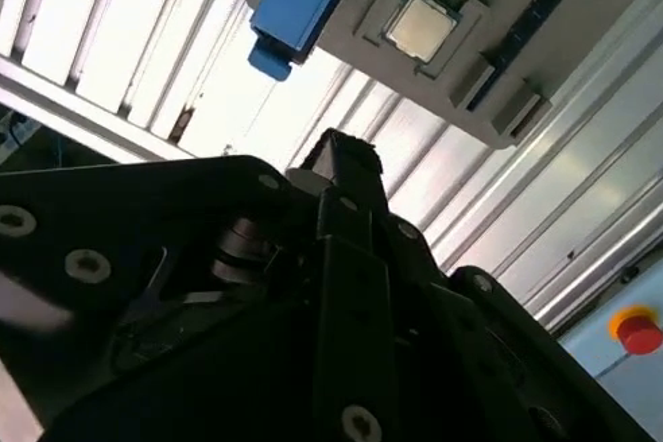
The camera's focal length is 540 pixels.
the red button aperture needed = 0.031 m.
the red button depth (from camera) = 0.394 m.
